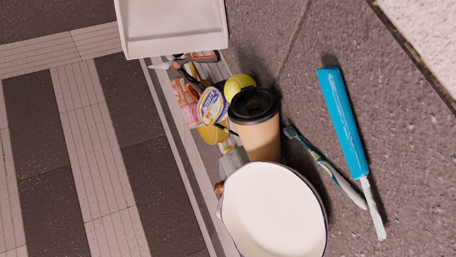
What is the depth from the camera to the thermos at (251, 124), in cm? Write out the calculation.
Edge pixels: (252, 85), (252, 161)
True span across the line of sight: about 13.6 cm
Span in the image = 161 - 85 = 76 px
Focal length: about 330 px
Depth = focal length * true span / span in the image = 330 * 13.6 / 76 = 59.1 cm
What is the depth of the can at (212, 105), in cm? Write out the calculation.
Edge pixels: (212, 84), (212, 125)
True span across the line of sight: about 9.9 cm
Span in the image = 125 - 84 = 41 px
Depth = focal length * true span / span in the image = 330 * 9.9 / 41 = 79.7 cm
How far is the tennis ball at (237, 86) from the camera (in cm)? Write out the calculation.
Edge pixels: (225, 97), (253, 79)
True span across the line of sight: about 6.6 cm
Span in the image = sqrt((253 - 225)^2 + (97 - 79)^2) = 33 px
Depth = focal length * true span / span in the image = 330 * 6.6 / 33 = 66.0 cm
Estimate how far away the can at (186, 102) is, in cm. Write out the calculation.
Edge pixels: (177, 77), (196, 127)
True span across the line of sight: about 15.1 cm
Span in the image = sqrt((196 - 177)^2 + (127 - 77)^2) = 53 px
Depth = focal length * true span / span in the image = 330 * 15.1 / 53 = 94.0 cm
